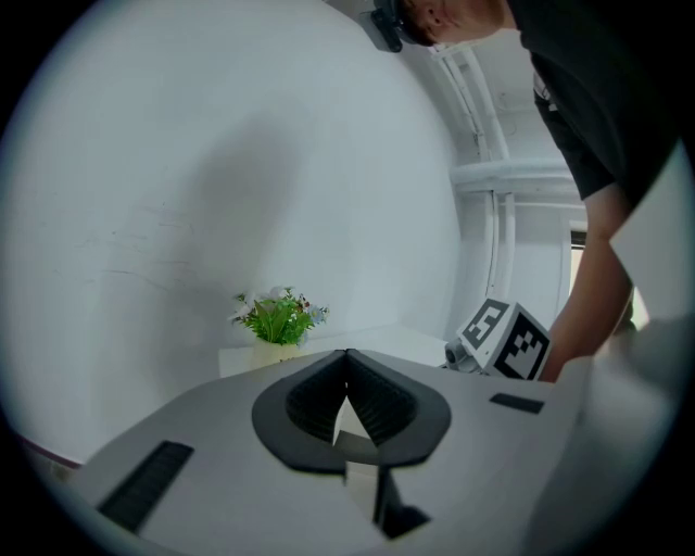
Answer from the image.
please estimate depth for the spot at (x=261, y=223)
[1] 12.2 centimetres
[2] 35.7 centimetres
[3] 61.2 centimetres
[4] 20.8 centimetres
2
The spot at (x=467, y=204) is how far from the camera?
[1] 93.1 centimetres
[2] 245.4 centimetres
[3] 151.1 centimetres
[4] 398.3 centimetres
3
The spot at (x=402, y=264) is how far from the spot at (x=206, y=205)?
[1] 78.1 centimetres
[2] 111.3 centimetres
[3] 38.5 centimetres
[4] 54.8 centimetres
1
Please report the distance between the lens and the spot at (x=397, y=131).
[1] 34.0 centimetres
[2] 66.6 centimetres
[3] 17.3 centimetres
2
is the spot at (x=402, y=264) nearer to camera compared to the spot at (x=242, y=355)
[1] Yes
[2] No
2
